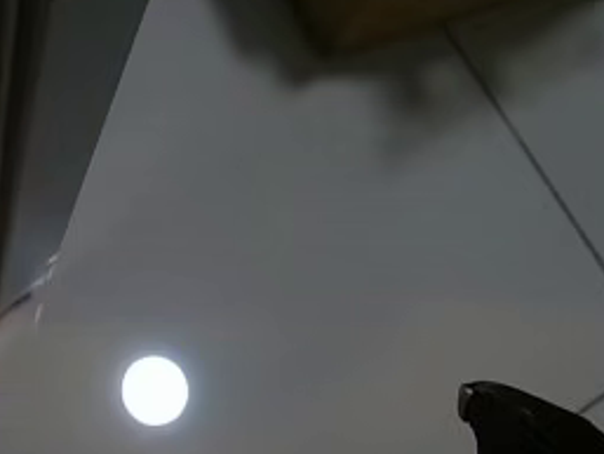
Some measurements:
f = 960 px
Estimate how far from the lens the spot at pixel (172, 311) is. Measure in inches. About 27.3 in from the camera.
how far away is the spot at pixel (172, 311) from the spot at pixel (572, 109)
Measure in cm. Straight line: 40.4 cm.
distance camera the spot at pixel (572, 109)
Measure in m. 0.876 m, roughly.
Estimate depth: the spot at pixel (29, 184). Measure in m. Looks like 0.370 m.
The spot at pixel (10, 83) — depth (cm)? I'd estimate 26.6 cm.
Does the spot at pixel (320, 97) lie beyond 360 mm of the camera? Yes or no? Yes
